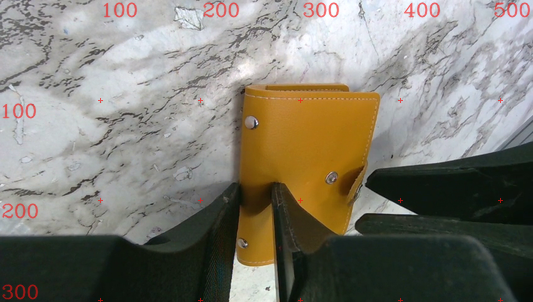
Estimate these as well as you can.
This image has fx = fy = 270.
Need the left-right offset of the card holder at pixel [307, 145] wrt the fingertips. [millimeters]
Relative to the jaws, the side-to-side position of the card holder at pixel [307, 145] is 28 mm to the right.
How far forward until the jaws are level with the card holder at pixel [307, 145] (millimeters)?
Looking down the gripper's axis, the fingertips are behind the card holder at pixel [307, 145] by 15 mm.
